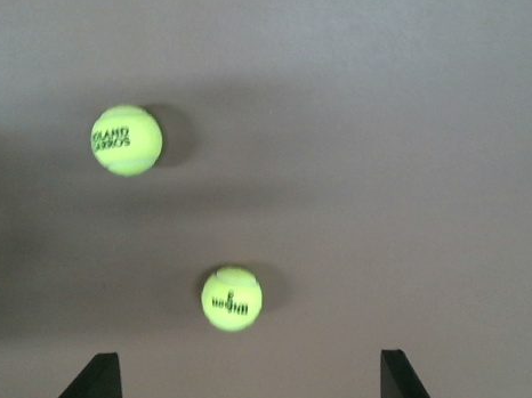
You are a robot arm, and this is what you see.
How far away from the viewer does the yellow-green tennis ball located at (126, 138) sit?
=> Around 41.7 centimeters
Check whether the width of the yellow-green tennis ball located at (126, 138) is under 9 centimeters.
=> Yes
